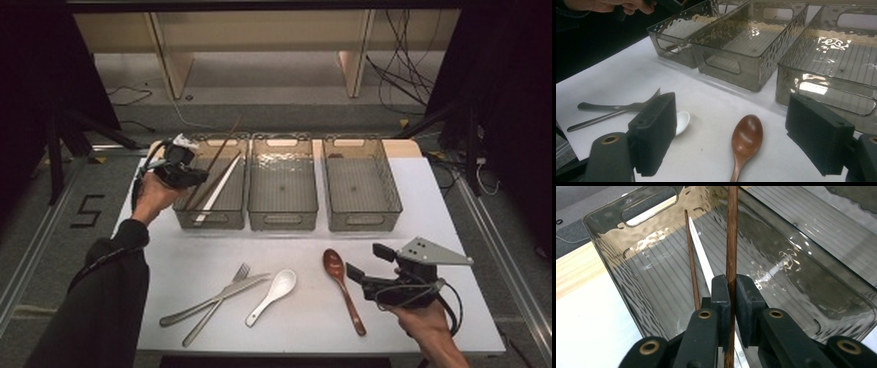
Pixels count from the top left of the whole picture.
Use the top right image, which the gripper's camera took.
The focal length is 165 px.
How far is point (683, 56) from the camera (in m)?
0.382
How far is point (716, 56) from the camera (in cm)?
31.7
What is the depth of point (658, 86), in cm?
36.7
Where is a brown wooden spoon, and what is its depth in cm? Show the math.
Position in the image: (746, 140)
Opposite edges: (732, 148), (759, 149)
Size in pixels = √((759 - 732)² + (149 - 148)²) = 27 px
Physical size ≈ 3.6 cm
Depth = focal length · physical size / size in pixels = 165 · 3.6 / 27 = 22.0 cm
